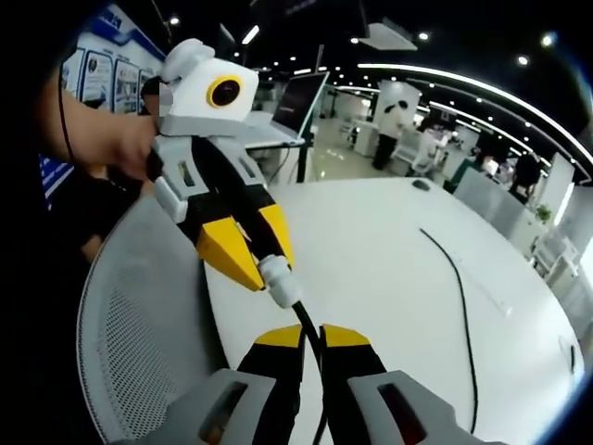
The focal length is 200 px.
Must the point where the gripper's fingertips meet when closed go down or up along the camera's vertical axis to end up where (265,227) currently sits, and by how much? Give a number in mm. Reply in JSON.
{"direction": "up", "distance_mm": 64}

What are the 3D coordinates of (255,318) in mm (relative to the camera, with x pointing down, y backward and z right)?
(134, -271, -77)

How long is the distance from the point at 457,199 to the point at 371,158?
129.68 inches

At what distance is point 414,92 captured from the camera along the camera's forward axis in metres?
4.003

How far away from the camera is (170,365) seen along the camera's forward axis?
0.163m

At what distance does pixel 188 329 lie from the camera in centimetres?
22.4

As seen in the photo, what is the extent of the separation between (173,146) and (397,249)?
0.475 m

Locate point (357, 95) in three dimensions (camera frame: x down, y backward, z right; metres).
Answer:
(-3.944, -4.614, 1.512)

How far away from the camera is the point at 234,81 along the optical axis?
10.2 cm

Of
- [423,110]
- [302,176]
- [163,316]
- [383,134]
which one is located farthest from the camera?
[423,110]

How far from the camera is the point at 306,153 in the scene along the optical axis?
0.756 m

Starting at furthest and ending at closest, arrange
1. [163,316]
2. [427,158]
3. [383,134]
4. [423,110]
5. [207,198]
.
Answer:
[423,110] → [383,134] → [427,158] → [163,316] → [207,198]

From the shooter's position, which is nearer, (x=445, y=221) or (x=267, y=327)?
(x=267, y=327)

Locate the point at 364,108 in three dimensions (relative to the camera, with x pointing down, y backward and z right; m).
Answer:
(-3.479, -4.645, 1.688)

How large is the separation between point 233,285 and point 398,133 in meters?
3.341

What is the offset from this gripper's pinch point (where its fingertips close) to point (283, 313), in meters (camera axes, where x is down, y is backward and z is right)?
(0.068, -0.160, -0.039)

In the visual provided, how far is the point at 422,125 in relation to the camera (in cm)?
263.2

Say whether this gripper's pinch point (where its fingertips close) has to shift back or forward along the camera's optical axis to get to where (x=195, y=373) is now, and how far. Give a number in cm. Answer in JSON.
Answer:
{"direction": "forward", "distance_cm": 5.1}

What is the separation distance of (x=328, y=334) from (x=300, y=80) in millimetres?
790

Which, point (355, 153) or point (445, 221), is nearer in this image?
point (445, 221)

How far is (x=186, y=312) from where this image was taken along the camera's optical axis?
24.3 centimetres

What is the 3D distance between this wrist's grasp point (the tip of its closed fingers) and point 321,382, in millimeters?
161

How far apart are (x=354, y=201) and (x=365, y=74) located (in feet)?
19.997

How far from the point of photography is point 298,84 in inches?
23.20

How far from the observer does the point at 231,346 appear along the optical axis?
228 millimetres

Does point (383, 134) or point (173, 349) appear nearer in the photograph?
point (173, 349)

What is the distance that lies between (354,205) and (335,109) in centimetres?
558.6
